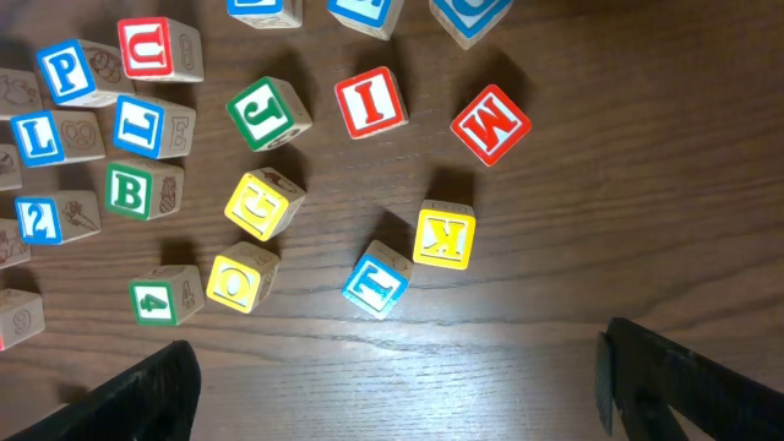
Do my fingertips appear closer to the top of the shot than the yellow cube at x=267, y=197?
No

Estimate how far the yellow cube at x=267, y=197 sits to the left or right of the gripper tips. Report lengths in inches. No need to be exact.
Left by 3 in

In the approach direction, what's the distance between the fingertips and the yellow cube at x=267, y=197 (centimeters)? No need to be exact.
14 cm

